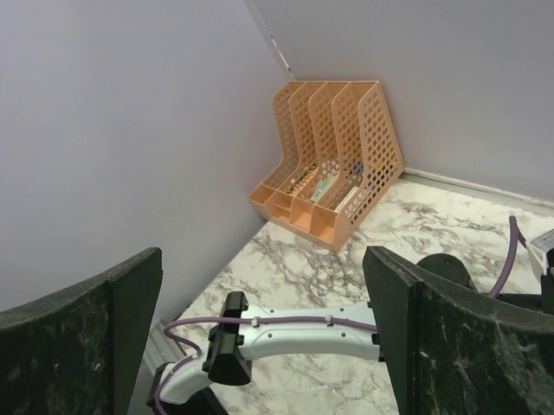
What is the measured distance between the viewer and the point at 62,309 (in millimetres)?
82

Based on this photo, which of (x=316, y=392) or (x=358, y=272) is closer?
(x=316, y=392)

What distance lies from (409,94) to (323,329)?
0.566 meters

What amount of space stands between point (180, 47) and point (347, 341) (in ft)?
2.428

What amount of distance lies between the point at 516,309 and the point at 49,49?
83.5 cm

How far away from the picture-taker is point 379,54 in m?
0.725

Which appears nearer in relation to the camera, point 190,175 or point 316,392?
point 316,392

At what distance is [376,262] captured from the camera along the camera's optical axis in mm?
131

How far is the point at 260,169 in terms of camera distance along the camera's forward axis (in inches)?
40.89

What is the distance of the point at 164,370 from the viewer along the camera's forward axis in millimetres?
649

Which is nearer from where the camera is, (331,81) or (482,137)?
(482,137)

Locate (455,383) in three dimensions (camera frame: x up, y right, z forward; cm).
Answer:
(-3.9, 4.0, 7.5)

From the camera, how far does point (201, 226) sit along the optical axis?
96.7 centimetres

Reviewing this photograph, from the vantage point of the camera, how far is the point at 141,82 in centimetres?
77.1

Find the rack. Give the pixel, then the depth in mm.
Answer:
(324, 225), 891 mm

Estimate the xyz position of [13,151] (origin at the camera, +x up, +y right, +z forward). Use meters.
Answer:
(0.113, -0.523, 0.664)

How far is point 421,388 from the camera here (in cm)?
9.4

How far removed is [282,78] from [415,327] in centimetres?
99.6
